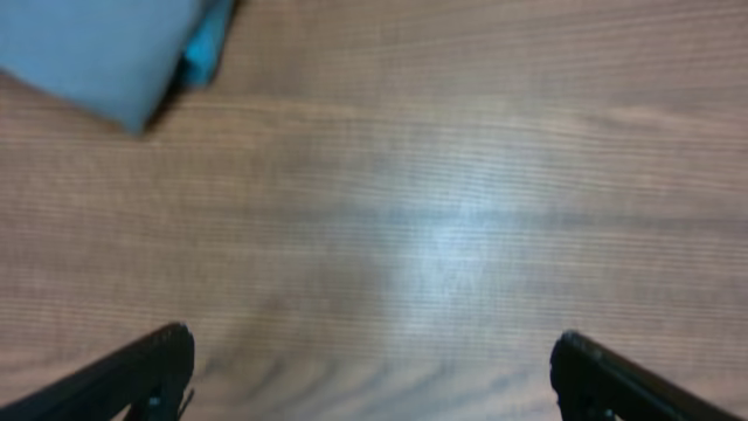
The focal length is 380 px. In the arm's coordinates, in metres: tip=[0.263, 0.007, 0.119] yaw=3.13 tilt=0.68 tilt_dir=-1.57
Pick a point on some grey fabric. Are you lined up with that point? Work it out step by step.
Grey fabric: at (89, 48)
Going straight down, the gripper lands at: (373, 319)
Gap right in the picture ~ -0.147 m
Gap up in the picture ~ 0.134 m
Picture right, in the arm's axes = (cos(yaw), sin(yaw)) = (cos(3.13), sin(3.13)) = (-1.000, 0.012)
Picture up, in the arm's axes = (-sin(yaw), cos(yaw)) = (-0.012, -1.000)
Move = gap right * picture right + gap up * picture up = -0.147 * (-1.000, 0.012) + 0.134 * (-0.012, -1.000) = (0.145, -0.136) m
Goal = tip + move = (0.263, 0.007) + (0.145, -0.136) = (0.408, -0.129) m
Length of the move = sqrt(0.145**2 + (-0.136)**2) = 0.199 m
Lined up (within 0.02 m)? 0.199 >= 0.02, so no
